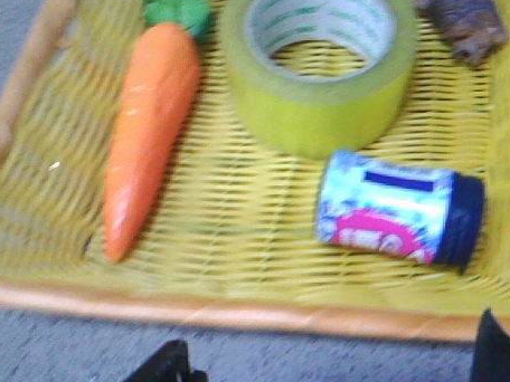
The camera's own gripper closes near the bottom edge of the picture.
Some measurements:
How far vertically does the toy carrot at (162, 77) sit from the gripper's forward line, in the gripper's own frame?
1. up 4.0 cm
2. down 4.0 cm
-> 1. up 4.0 cm
Current distance from fingertips to the yellow basket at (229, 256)?
1. 56.9 cm
2. 98.3 cm
3. 19.0 cm
4. 32.9 cm
-> 3. 19.0 cm
Is the toy carrot at (162, 77) still farther away than 50 cm along the line the tool tip is pointing?
1. No
2. Yes
-> 1. No
Could you tell me how far to the left or right the toy carrot at (162, 77) is from the fingers?
1. left 9.6 cm
2. right 9.6 cm
-> 1. left 9.6 cm
